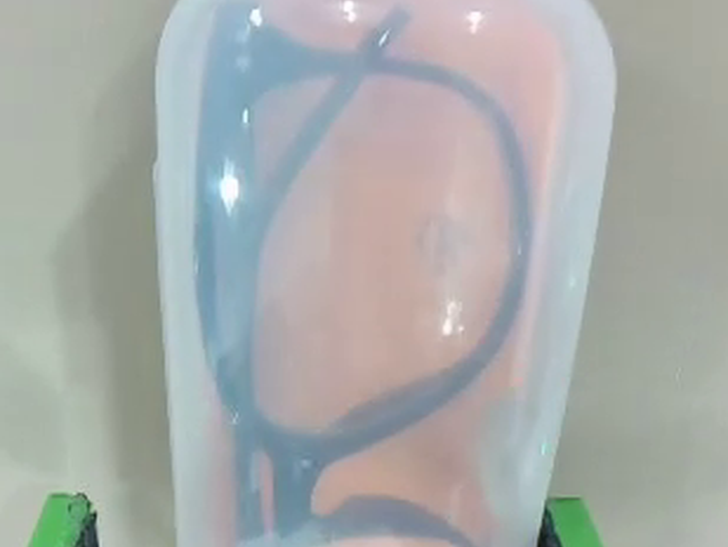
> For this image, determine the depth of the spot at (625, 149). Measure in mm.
138 mm.
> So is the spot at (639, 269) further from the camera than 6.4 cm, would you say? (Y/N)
Y.
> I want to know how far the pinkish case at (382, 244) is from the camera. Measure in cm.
11.4 cm.
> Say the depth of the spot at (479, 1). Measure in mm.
110 mm.
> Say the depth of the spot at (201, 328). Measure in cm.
11.9 cm.
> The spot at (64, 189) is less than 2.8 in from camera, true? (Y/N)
N.
